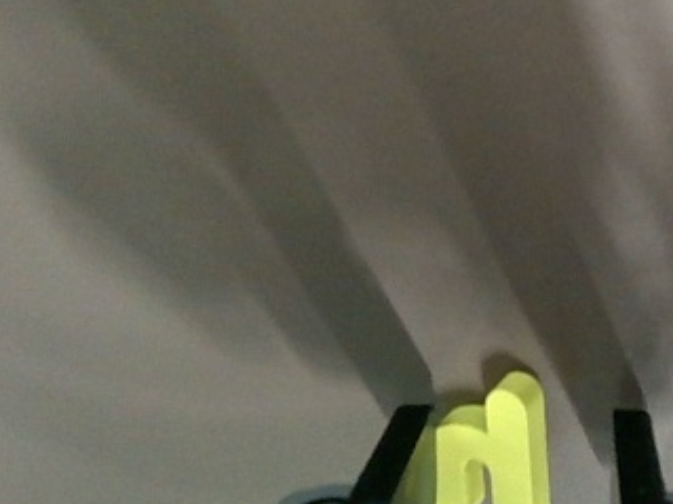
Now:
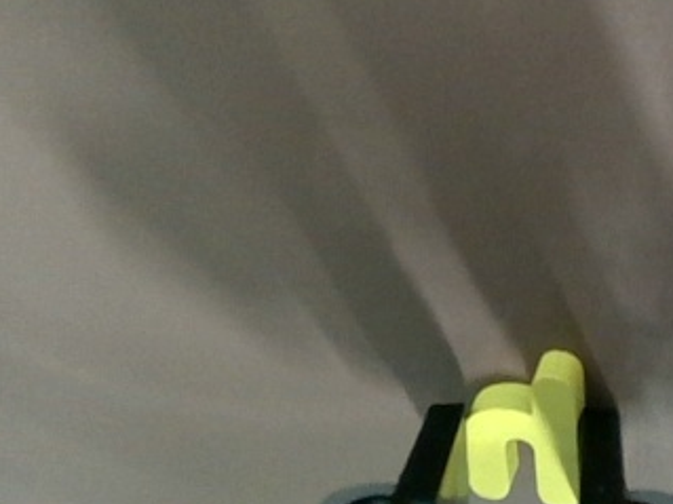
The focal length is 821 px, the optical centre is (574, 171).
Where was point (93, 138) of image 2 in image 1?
[38, 124]
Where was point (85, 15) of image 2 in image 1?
out of view
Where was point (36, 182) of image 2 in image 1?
out of view
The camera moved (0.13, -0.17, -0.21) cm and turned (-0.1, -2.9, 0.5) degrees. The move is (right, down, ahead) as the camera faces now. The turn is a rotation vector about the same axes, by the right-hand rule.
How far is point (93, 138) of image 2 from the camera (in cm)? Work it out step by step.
Match in image 1: (38, 124)
Lens distortion: small
Without the rotation = (38, 124) rotated by (0.1, 2.9, -0.5) degrees = (95, 128)
Shift in y = 128 - 138 = -10 px
Pixels from centre = 128 - 171 = -43 px
Depth = (focal length * move down - pixels from centre * move ahead) / shift = (821 * (-0.17) - (-43) * (-0.21)) / (-10) = (-139.57 - 9.03) / (-10) = -148.6 / (-10) = 14.9 cm
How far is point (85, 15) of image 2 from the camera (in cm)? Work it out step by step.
Match in image 1: out of view, so can't triangulate
Depth by eye ≈ 13.7 cm
